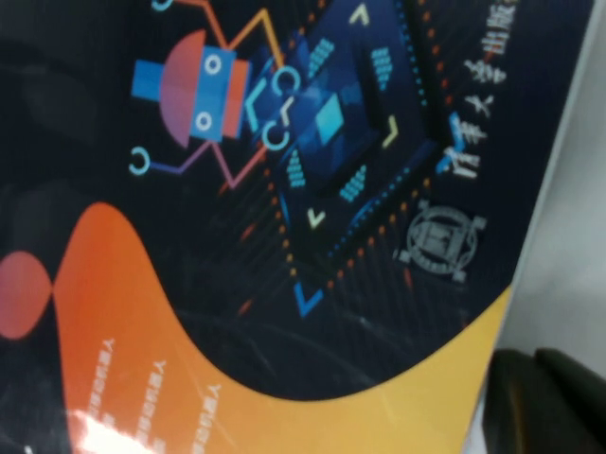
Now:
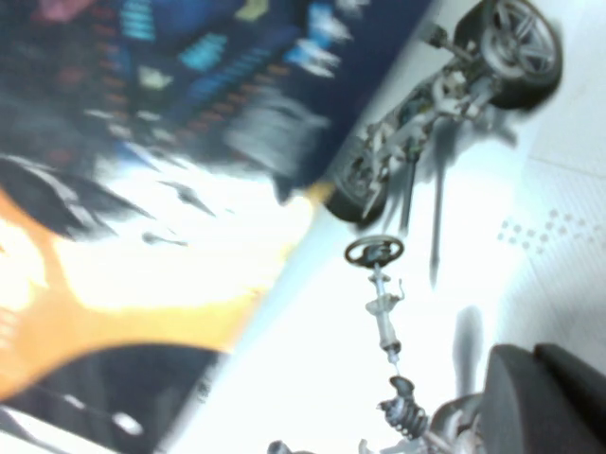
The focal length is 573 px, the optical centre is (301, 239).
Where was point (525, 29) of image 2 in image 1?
out of view
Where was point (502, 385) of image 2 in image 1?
on the gripper
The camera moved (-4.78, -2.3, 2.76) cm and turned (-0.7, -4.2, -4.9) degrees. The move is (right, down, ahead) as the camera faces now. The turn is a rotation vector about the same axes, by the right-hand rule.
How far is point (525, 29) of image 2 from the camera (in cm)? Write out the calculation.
In image 1: out of view, so can't triangulate
Estimated depth ≈ 12.4 cm
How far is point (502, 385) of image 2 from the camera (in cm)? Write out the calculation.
In image 1: it moves with the camera, so can't triangulate
Estimated depth ≈ 10.7 cm
